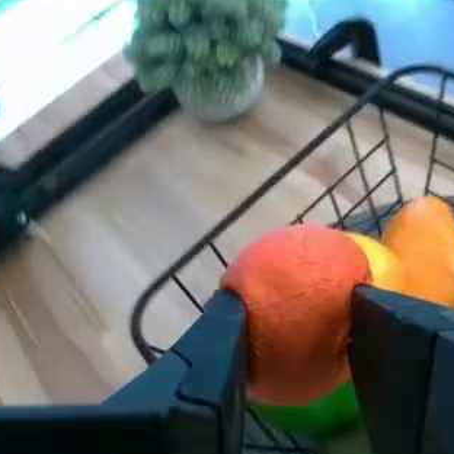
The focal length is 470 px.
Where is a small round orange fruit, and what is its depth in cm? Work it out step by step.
Pixel: (294, 274)
Endpoints: (283, 229), (324, 394)
Apparent size = √((324 − 283)² + (394 − 229)²) = 170 px
Physical size ≈ 3.7 cm
Distance from the camera = focal length × physical size / apparent size = 470 × 3.7 / 170 = 10.2 cm
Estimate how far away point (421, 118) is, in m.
0.417
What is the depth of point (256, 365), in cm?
9.3
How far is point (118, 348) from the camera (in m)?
0.375
